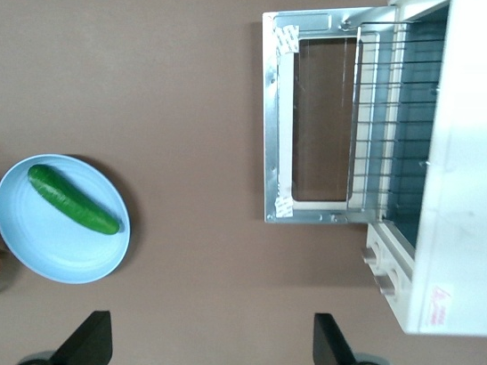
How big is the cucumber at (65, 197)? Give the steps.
Actual span ≈ 15.8 cm
Edges: (30, 168), (111, 234)
Span in the image = √((111 − 30)² + (234 − 168)²) = 104 px
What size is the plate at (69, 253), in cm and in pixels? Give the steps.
Actual span ≈ 22.6 cm
Edges: (11, 168), (113, 269)
Span in the image = √((113 − 11)² + (269 − 168)²) = 144 px
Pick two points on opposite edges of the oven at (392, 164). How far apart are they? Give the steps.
Actual span ≈ 37.5 cm
Edges: (392, 0), (392, 309)
Span in the image = 309 − 0 = 309 px
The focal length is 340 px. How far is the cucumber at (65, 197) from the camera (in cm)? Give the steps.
Depth = focal length × actual span ÷ span in the image = 340 × 15.8 ÷ 104 = 51.7 cm
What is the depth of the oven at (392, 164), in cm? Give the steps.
Depth = focal length × actual span ÷ span in the image = 340 × 37.5 ÷ 309 = 41.3 cm
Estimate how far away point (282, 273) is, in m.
0.590
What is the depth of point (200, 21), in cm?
47.2
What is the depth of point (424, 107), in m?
0.444
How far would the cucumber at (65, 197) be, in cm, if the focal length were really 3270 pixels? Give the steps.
Depth = focal length × actual span ÷ span in the image = 3270 × 15.8 ÷ 104 = 496.8 cm
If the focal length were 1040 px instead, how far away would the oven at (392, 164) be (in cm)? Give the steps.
Depth = focal length × actual span ÷ span in the image = 1040 × 37.5 ÷ 309 = 126.2 cm
